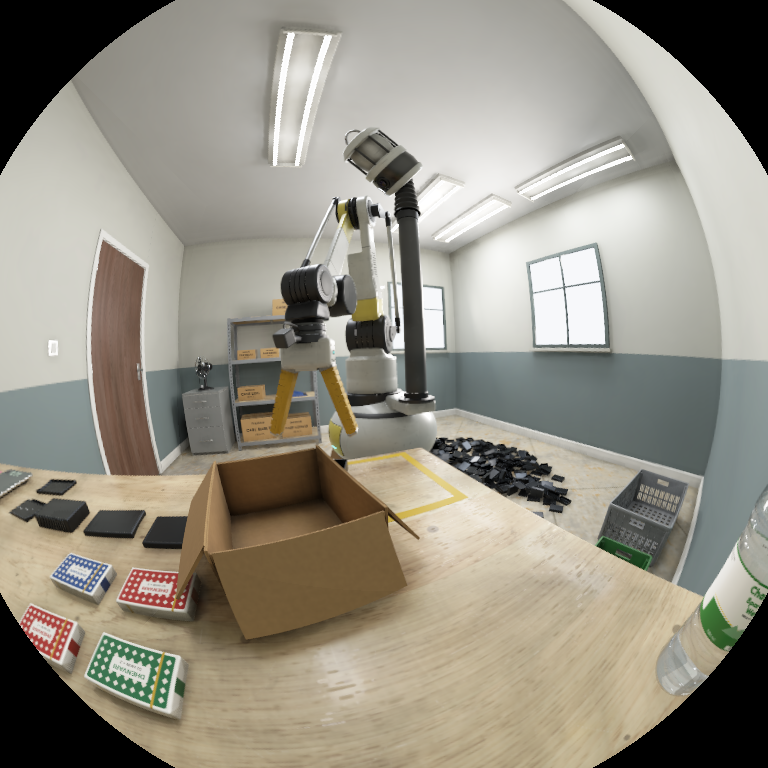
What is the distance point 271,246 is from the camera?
2.920m

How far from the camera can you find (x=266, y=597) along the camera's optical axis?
130 millimetres

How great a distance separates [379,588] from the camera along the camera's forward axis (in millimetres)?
167

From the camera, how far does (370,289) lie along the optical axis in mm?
690

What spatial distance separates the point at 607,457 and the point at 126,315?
14.563ft

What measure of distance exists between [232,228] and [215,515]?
11.183 feet

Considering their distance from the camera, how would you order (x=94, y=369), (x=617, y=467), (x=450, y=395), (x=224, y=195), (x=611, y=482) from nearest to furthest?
(x=94, y=369) < (x=611, y=482) < (x=617, y=467) < (x=224, y=195) < (x=450, y=395)

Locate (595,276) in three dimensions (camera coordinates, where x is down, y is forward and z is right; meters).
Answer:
(-0.997, 1.744, 1.961)

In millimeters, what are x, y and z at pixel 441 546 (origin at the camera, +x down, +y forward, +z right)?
(183, 254, 65)

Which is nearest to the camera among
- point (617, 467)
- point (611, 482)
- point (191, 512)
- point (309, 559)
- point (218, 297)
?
point (309, 559)

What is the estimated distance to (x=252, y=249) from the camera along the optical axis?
2832 mm

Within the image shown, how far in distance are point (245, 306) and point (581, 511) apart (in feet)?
12.732

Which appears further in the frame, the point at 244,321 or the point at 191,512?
the point at 244,321

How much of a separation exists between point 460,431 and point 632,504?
7.470 feet

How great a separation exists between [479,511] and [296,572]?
0.257 meters

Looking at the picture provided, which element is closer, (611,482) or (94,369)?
(94,369)

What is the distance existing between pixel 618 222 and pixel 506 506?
270.3cm

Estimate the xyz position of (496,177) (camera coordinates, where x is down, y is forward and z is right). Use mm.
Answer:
(-1902, 1745, 1036)

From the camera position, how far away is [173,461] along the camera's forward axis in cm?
215.5

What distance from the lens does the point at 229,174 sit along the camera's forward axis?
1.458m

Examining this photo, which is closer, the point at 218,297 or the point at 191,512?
the point at 191,512

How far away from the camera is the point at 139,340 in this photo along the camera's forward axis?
1654mm

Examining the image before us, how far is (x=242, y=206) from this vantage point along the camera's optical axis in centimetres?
201.4
